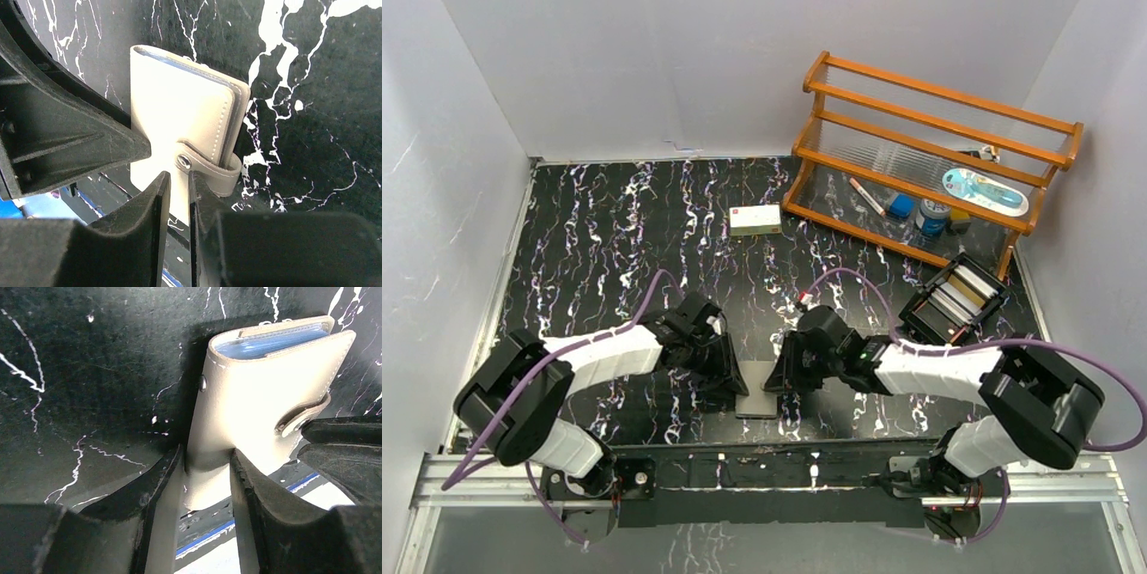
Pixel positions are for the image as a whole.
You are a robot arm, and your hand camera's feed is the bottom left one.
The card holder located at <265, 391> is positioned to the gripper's right.
